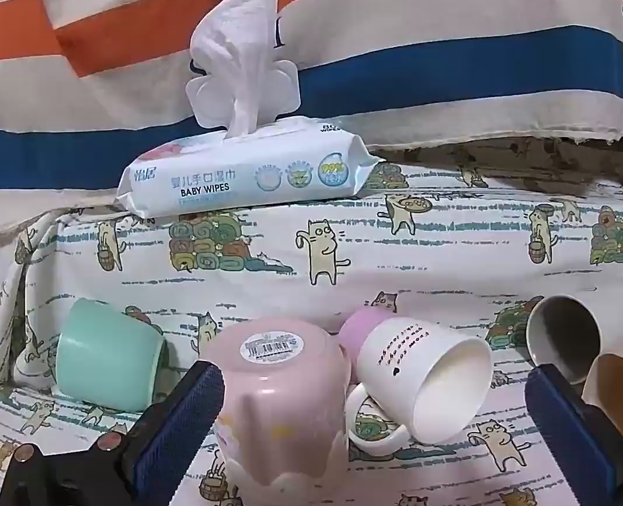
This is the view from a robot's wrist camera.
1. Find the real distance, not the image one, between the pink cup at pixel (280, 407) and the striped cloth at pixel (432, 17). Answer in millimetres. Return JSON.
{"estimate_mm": 345}
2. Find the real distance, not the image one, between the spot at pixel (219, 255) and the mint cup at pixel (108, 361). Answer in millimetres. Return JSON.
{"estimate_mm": 132}
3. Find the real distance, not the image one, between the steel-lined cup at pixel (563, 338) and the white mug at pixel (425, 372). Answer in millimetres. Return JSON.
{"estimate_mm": 199}
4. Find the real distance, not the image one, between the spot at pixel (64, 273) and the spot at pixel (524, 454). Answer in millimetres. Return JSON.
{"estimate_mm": 428}
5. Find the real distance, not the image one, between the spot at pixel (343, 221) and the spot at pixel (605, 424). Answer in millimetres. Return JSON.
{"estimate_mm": 239}
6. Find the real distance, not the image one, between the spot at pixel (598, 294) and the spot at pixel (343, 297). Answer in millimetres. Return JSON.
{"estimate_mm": 226}
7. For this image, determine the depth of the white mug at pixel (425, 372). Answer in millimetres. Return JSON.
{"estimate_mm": 190}
